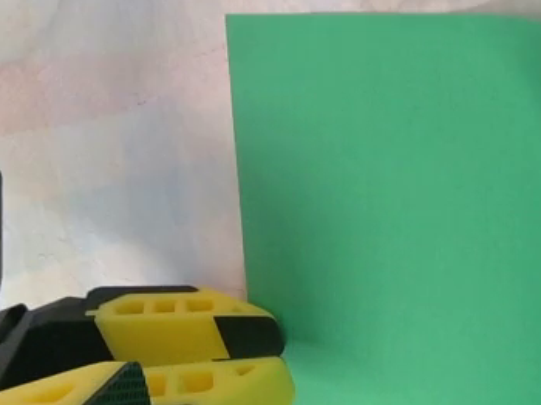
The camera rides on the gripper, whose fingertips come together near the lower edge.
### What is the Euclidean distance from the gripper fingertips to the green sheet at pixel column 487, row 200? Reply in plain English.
6.6cm, roughly.

